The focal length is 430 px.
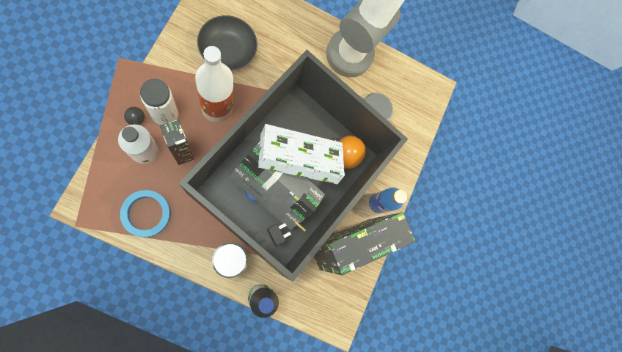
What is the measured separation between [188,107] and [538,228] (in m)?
1.607

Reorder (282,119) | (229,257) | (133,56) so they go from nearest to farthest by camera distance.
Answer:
(229,257), (282,119), (133,56)

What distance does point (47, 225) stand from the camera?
1535 mm

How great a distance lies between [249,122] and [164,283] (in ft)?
2.986

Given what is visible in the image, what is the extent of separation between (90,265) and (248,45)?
1.013 meters

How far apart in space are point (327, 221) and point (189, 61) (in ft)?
1.722

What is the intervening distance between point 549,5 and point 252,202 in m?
1.707

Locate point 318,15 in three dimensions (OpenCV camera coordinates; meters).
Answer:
(0.021, -0.433, 1.153)

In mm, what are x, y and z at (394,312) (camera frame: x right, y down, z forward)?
(333, 547, 1715)

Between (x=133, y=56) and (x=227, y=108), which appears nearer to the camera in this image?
(x=227, y=108)

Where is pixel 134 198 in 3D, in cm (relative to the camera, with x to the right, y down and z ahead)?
(-39.8, 5.0, 96.6)

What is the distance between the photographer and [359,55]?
106.6 cm

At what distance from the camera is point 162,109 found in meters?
0.912

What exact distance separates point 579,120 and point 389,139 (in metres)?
1.516

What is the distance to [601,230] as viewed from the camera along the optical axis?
1954 millimetres

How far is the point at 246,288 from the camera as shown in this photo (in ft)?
3.288

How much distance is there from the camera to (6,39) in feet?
5.296

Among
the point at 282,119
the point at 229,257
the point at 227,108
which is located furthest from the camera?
the point at 282,119

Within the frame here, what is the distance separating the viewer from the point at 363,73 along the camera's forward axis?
1148 mm

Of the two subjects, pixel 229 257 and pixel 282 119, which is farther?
pixel 282 119

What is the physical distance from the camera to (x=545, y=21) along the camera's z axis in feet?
6.589

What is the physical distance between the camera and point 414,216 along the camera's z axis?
179.7cm
